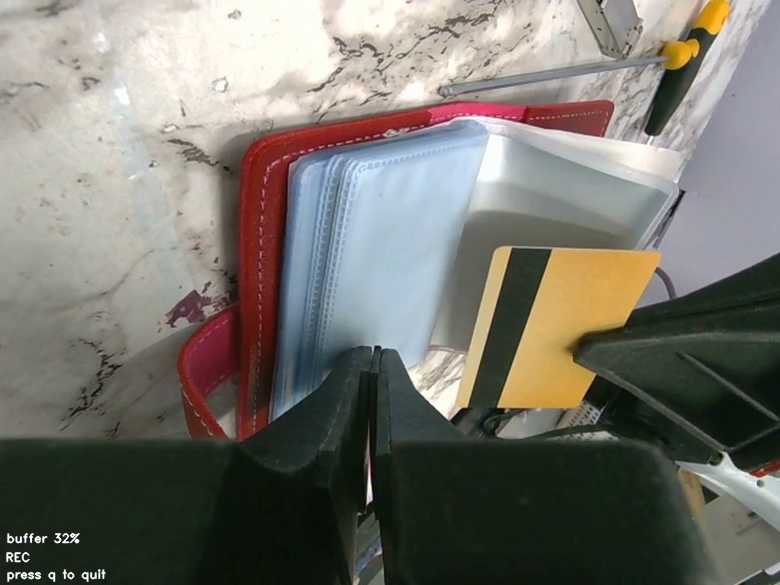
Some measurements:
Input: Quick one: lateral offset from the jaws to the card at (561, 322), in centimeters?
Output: right by 6.6 cm
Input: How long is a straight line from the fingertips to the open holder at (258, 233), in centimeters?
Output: 6.3 cm
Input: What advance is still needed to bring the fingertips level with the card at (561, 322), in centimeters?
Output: 2.1 cm
